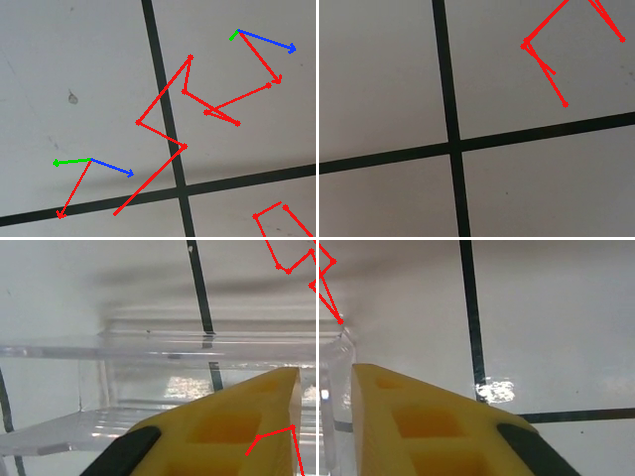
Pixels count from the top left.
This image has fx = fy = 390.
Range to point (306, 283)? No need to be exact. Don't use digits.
Fourteen centimetres.

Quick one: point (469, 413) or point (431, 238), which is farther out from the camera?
Point (431, 238).

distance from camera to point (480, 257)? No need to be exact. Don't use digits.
Thirteen centimetres.

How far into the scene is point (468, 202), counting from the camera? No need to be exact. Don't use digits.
Thirteen centimetres.

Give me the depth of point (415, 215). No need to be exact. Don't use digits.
Fourteen centimetres.

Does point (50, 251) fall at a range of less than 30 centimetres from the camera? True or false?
True.

